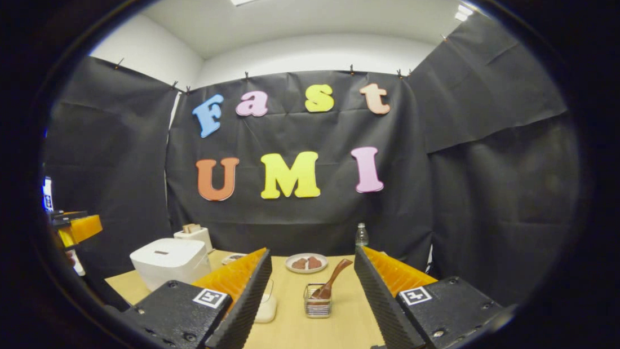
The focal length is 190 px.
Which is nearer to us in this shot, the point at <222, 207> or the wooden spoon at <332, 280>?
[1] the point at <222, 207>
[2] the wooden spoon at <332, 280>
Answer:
[2]
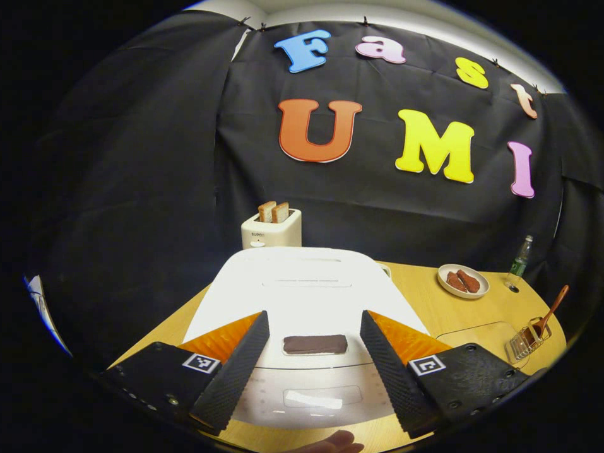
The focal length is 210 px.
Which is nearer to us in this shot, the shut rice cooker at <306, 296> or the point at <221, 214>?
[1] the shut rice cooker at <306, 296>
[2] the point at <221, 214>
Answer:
[1]
